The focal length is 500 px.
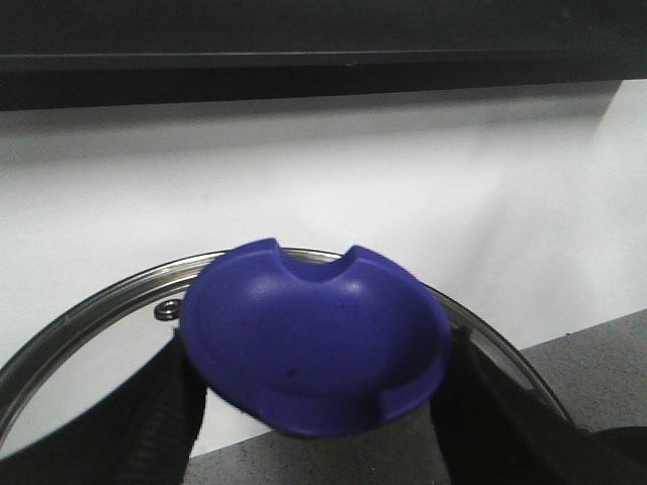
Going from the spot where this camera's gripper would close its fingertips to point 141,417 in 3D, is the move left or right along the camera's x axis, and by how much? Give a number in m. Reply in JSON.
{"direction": "left", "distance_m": 0.027}

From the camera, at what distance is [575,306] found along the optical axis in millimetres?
556

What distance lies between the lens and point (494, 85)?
30.0 cm

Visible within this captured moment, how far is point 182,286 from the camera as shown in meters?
0.179

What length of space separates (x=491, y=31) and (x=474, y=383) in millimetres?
254

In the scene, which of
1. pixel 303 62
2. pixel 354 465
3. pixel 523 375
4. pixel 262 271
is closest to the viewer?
pixel 262 271

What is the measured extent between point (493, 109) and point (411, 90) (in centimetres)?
14.0

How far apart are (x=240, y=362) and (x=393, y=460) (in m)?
0.362

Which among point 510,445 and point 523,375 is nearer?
point 510,445

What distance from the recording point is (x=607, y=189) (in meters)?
0.490

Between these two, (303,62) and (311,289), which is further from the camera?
(303,62)

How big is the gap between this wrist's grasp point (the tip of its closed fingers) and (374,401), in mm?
22

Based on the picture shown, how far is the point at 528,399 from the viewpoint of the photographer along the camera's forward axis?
0.083m

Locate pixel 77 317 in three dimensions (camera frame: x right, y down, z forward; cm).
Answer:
(-7.9, 3.0, 16.0)

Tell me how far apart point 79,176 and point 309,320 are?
0.209m

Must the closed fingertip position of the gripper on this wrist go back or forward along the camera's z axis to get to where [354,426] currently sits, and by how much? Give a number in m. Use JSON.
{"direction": "back", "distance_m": 0.022}

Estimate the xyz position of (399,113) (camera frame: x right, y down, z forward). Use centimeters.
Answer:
(5.4, -7.7, 35.4)

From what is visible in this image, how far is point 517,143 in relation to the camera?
415 mm

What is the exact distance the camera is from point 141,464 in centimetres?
6.6

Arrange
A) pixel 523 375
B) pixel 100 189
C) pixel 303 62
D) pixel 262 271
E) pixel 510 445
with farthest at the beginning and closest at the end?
pixel 100 189, pixel 303 62, pixel 523 375, pixel 262 271, pixel 510 445

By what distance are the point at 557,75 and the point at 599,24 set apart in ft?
0.159

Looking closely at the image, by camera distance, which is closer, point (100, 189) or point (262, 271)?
point (262, 271)

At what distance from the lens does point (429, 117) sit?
366 mm

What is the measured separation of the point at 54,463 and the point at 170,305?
0.112m

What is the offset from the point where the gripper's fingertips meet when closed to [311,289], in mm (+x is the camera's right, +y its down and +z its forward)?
(-3, -16, 13)

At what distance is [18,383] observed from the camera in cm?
14.2

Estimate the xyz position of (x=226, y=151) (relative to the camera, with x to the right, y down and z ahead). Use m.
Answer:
(-0.060, -0.044, 0.309)
